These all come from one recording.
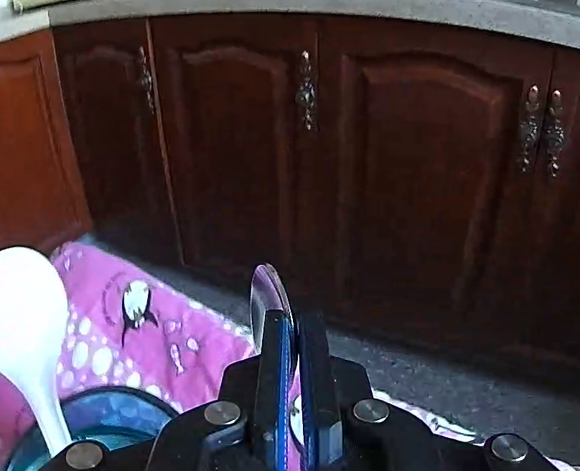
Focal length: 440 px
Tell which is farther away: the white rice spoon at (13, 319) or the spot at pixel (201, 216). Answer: spot at pixel (201, 216)
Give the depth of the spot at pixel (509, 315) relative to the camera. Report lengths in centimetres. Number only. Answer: 82.9
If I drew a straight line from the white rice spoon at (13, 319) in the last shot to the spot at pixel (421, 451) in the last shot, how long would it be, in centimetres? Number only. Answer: 16.3
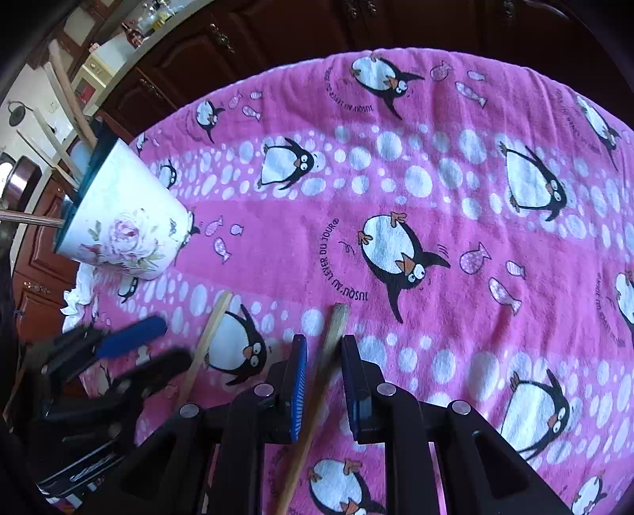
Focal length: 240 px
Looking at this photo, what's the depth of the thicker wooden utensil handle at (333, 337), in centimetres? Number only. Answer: 12.7
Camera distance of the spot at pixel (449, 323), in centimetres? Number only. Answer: 11.0
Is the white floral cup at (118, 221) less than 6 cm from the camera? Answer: no
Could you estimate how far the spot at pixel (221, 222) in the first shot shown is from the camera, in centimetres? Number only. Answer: 107.7
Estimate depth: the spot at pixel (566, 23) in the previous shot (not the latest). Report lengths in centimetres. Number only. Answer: 49.9
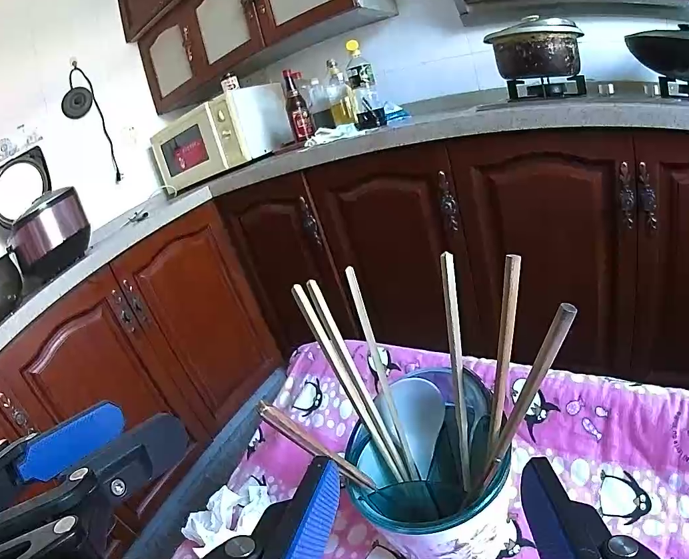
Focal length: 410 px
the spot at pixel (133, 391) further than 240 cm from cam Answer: no
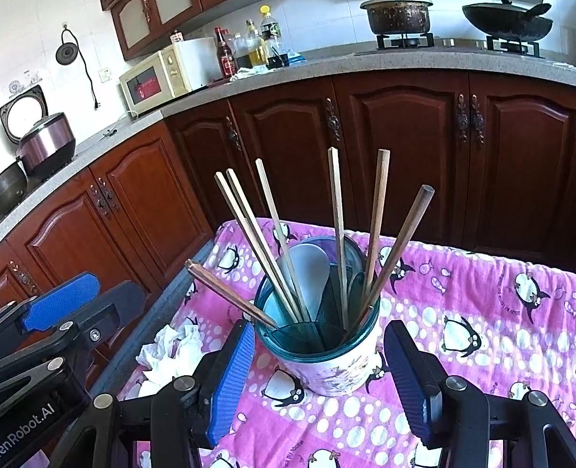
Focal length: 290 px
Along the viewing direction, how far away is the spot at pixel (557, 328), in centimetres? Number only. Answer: 22.4
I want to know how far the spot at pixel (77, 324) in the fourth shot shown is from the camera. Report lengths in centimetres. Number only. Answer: 9.6
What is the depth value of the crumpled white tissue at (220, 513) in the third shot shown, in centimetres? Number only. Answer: 37.9
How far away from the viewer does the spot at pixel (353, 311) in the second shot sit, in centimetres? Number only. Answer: 13.0
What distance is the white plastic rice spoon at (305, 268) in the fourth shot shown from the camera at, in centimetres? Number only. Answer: 30.1
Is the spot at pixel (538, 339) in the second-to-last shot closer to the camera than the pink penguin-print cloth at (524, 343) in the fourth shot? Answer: no
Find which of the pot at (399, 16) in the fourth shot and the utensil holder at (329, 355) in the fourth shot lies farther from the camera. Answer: pot
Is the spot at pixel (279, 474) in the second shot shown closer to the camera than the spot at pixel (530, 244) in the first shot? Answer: yes
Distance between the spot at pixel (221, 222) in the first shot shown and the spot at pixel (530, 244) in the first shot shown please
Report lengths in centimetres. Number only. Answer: 70.4
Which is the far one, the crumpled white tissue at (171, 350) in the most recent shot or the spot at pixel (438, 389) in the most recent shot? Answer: crumpled white tissue at (171, 350) in the most recent shot
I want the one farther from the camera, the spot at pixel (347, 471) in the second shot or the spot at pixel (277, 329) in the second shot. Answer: spot at pixel (277, 329) in the second shot
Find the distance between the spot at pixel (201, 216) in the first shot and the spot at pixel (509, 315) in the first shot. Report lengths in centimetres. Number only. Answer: 76.0
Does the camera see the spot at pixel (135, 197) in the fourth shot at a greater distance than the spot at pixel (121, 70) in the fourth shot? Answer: no
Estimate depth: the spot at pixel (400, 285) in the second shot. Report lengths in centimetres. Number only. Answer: 12.6
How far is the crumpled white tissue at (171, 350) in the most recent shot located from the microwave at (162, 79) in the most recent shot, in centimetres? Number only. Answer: 137.2
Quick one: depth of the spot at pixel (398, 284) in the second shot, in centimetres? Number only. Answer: 12.6
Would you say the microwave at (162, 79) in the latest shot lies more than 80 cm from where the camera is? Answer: yes
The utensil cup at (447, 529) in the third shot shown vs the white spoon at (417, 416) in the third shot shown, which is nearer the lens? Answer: utensil cup
